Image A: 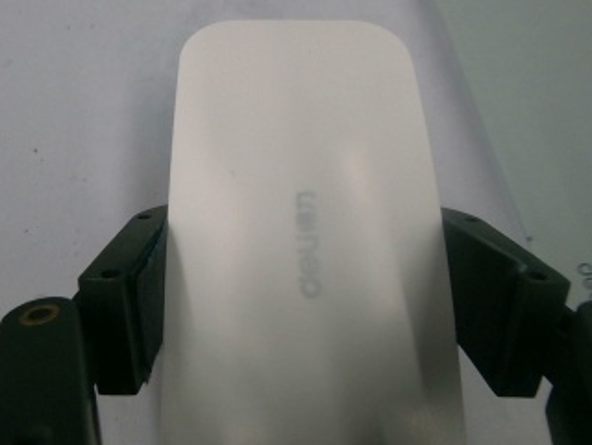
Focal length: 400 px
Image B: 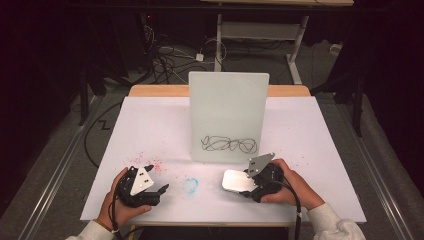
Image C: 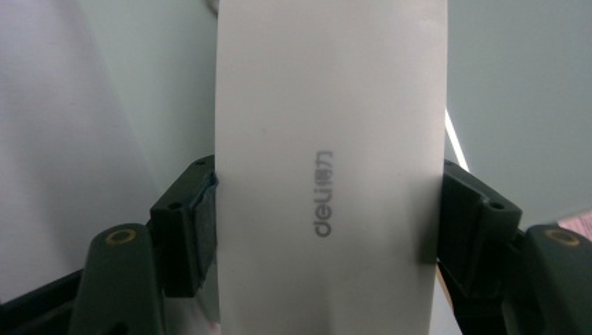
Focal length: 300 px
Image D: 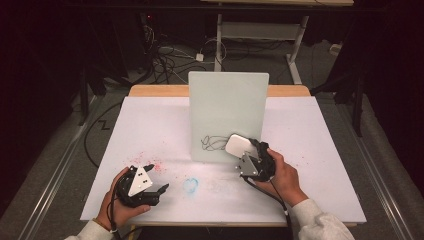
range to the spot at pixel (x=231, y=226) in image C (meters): 0.089
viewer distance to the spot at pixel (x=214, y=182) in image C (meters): 0.087
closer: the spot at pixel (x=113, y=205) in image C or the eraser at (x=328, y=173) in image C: eraser at (x=328, y=173) in image C
